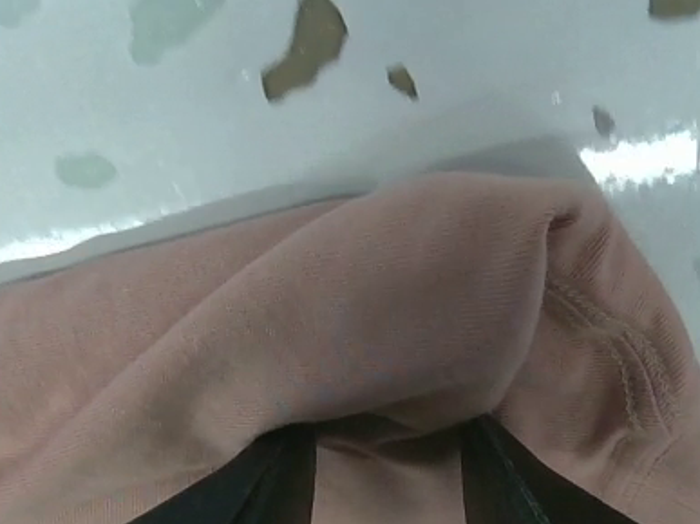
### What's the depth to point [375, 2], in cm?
11.9 centimetres

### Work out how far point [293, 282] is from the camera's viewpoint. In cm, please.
12.9 centimetres

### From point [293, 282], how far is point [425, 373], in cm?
3.0 centimetres

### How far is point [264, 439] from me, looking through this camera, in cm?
12.2 centimetres

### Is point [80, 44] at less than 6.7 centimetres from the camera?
No

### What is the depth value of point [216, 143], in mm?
131 millimetres

